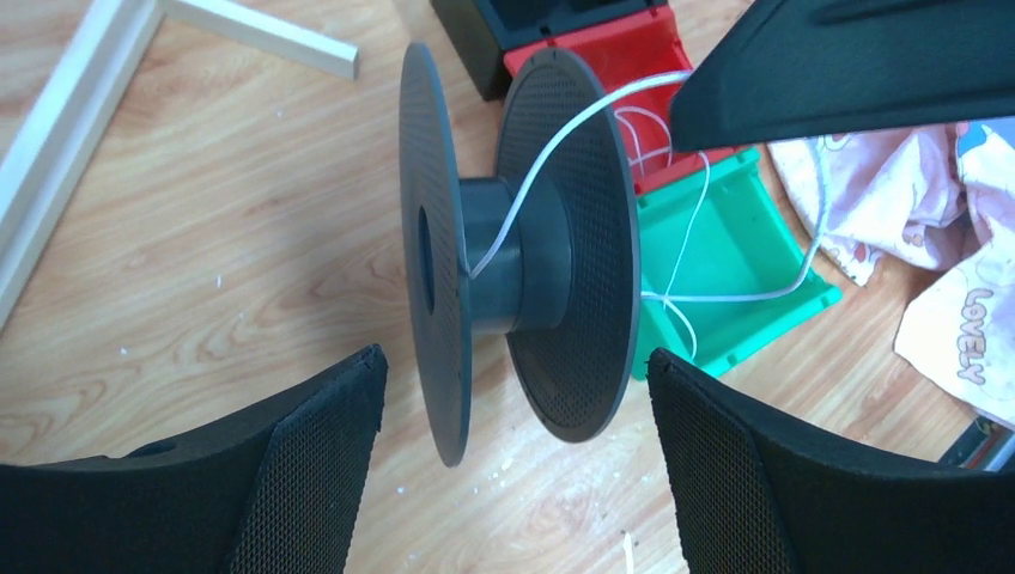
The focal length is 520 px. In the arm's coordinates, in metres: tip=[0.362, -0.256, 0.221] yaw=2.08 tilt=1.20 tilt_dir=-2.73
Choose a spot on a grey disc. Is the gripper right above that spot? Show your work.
Grey disc: at (572, 358)
Going straight down, the gripper lands at: (442, 412)
Gap right in the image ≈ 0.044 m
Gap up in the image ≈ 0.015 m
Image right, in the arm's axes = (cos(yaw), sin(yaw)) = (cos(2.08), sin(2.08)) = (-0.487, 0.873)
Image up, in the arm's axes = (-sin(yaw), cos(yaw)) = (-0.873, -0.487)
Move = gap right × image right + gap up × image up = 0.044 × (-0.487, 0.873) + 0.015 × (-0.873, -0.487) = (-0.035, 0.031) m
Goal = tip + move = (0.362, -0.256) + (-0.035, 0.031) = (0.327, -0.225) m
Length of the move = √((-0.035)² + 0.031²) = 0.047 m
Lined up (within 0.02 m)? 0.047 ≥ 0.02, so no
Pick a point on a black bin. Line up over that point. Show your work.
Black bin: at (491, 26)
Going straight down, the gripper lands at: (442, 412)
Gap right in the image ≈ 0.007 m
Gap up in the image ≈ 0.236 m
Image right, in the arm's axes = (cos(yaw), sin(yaw)) = (cos(2.08), sin(2.08)) = (-0.487, 0.873)
Image up, in the arm's axes = (-sin(yaw), cos(yaw)) = (-0.873, -0.487)
Move = gap right × image right + gap up × image up = 0.007 × (-0.487, 0.873) + 0.236 × (-0.873, -0.487) = (-0.209, -0.109) m
Goal = tip + move = (0.362, -0.256) + (-0.209, -0.109) = (0.153, -0.365) m
Length of the move = √((-0.209)² + (-0.109)²) = 0.236 m
Lined up already (within 0.02 m)? 0.236 ≥ 0.02, so no
